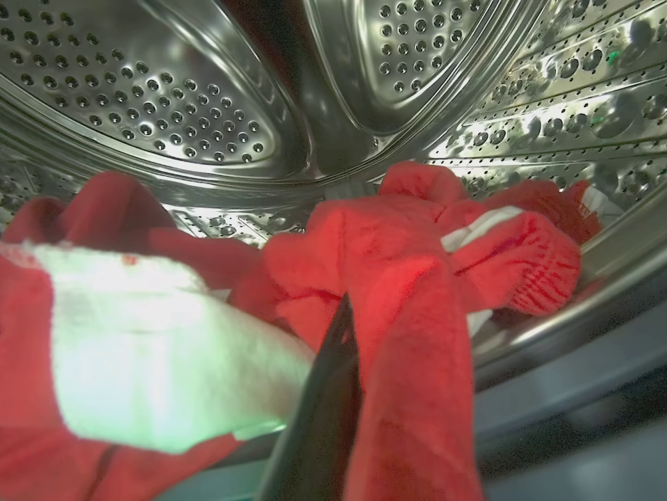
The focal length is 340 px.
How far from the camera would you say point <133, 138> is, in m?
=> 0.339 meters
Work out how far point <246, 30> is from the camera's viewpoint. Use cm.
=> 29.3 centimeters
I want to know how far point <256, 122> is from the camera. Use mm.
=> 344 millimeters
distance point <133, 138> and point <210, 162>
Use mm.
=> 68 millimeters
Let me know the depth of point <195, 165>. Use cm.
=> 36.3 centimeters
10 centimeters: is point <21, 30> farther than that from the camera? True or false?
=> true
